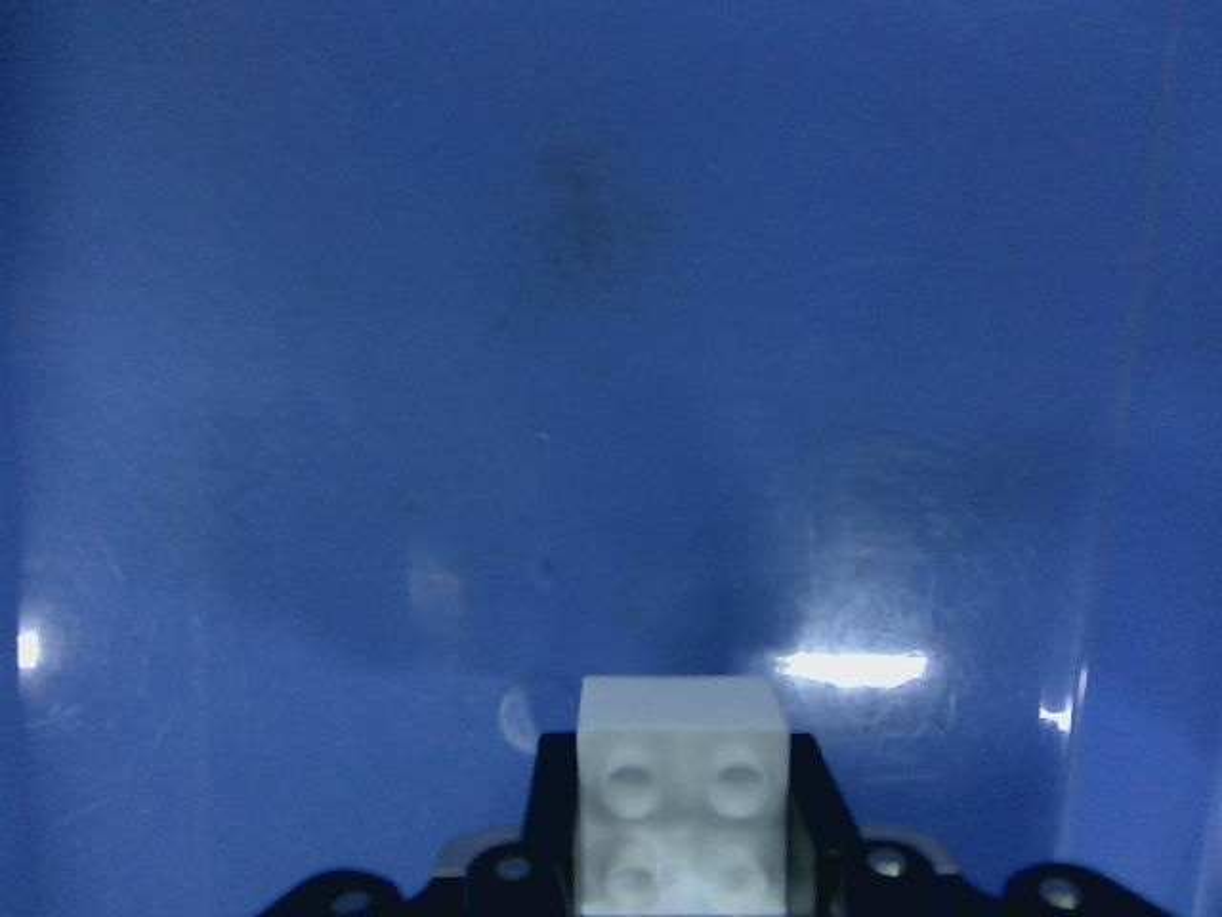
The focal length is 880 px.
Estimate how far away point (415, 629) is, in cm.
16.5
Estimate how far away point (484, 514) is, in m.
0.162
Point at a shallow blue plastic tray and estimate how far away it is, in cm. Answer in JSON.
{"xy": [478, 354], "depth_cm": 15.8}
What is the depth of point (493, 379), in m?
0.158
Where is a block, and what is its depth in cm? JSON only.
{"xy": [680, 755], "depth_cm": 13.3}
